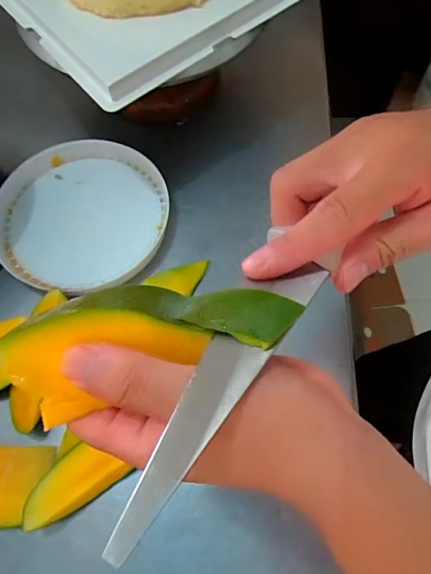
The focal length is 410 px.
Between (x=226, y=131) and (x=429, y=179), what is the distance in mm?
459

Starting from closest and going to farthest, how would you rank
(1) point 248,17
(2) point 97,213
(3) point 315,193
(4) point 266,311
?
(4) point 266,311 < (3) point 315,193 < (1) point 248,17 < (2) point 97,213

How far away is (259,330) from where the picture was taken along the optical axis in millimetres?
149

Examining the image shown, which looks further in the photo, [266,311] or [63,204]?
[63,204]

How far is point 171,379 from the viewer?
14.5 centimetres

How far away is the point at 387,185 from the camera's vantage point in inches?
6.53

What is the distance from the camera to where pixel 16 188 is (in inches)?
20.39

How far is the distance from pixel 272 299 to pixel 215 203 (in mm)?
383

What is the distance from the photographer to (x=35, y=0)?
448mm

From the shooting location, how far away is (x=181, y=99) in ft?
1.83

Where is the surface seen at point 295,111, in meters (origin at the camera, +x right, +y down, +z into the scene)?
(0.123, -0.271, 0.640)

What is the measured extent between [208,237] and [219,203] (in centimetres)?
5.3

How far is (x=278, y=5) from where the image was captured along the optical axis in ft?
1.50

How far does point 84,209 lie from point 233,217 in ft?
0.61

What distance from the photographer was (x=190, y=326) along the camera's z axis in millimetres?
155

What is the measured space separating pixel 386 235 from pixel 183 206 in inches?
14.21

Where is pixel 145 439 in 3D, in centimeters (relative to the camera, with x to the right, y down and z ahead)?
(-2.6, 5.7, 15.2)

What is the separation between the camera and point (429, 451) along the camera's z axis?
1.234ft

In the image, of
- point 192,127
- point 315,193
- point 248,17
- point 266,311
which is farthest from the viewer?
point 192,127

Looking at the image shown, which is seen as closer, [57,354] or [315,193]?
[57,354]

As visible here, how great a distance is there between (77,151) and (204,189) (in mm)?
168

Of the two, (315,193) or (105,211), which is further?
(105,211)

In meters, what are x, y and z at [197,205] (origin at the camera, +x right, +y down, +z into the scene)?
(-0.023, -0.101, 0.518)
